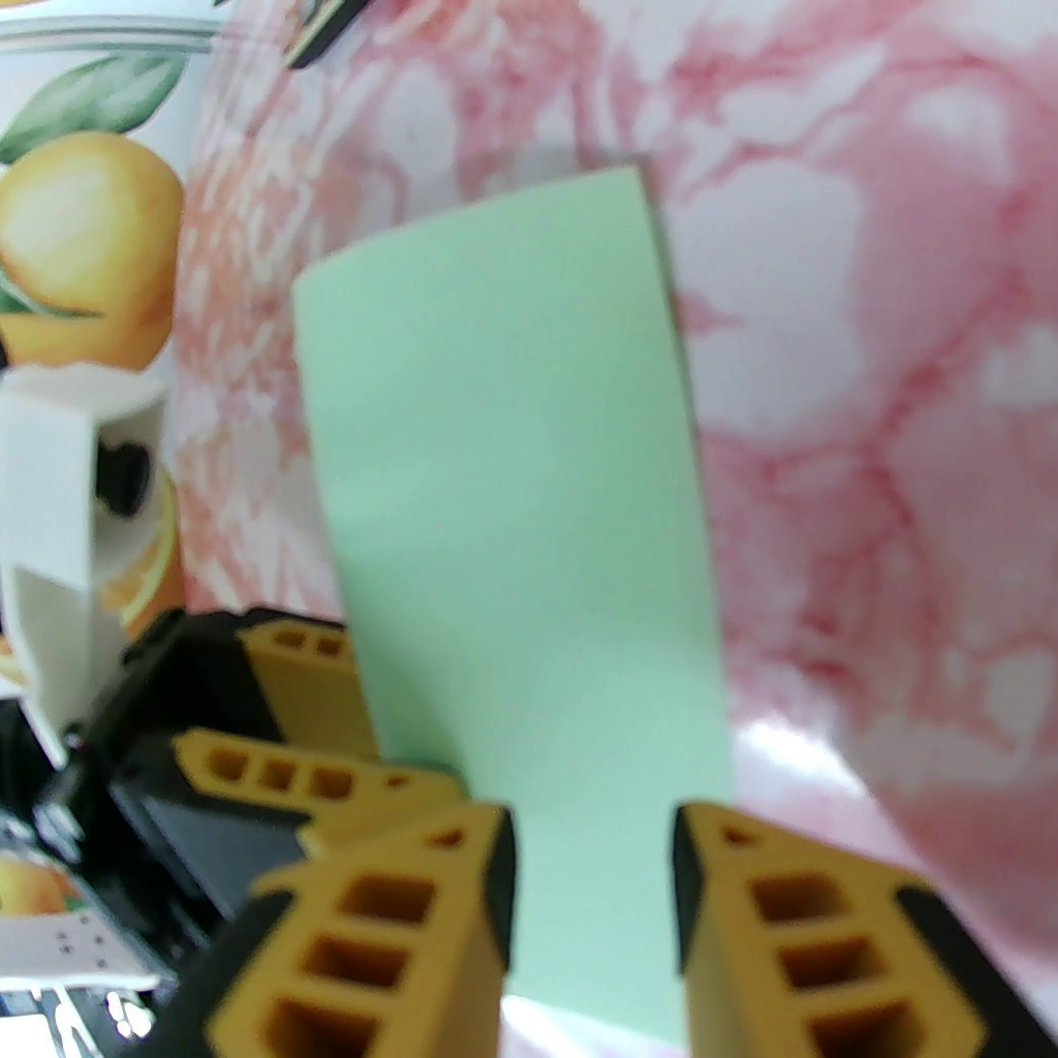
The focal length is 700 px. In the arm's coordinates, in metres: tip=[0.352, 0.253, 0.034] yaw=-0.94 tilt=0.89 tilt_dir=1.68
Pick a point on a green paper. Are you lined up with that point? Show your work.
Green paper: pixel (490, 354)
Where the gripper would land if lowered straight down: (748, 774)
Gap right in the picture ≈ -0.049 m
Gap up in the picture ≈ 0.074 m
Picture right, in the arm's axes = (cos(yaw), sin(yaw)) = (cos(-0.94), sin(-0.94)) = (0.590, -0.808)
Picture up, in the arm's axes = (-sin(yaw), cos(yaw)) = (0.808, 0.590)
Move = gap right · picture right + gap up · picture up = -0.049 · (0.590, -0.808) + 0.074 · (0.808, 0.590) = (0.031, 0.083) m
Goal = tip + move = (0.352, 0.253) + (0.031, 0.083) = (0.383, 0.336) m
Length of the move = √(0.031² + 0.083²) = 0.089 m
Lined up (within 0.02 m)? 0.089 ≥ 0.02, so no
